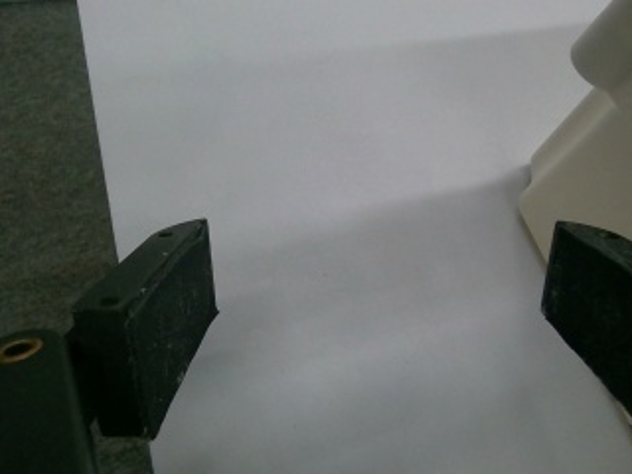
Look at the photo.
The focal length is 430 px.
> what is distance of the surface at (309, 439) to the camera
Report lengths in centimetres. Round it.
12 cm
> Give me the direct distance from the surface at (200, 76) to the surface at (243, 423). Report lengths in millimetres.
120 mm
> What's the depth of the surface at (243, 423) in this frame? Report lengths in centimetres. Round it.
12 cm
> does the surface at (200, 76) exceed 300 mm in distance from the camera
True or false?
False
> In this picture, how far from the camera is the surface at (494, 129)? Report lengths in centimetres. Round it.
17 cm
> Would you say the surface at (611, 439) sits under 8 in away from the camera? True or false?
True
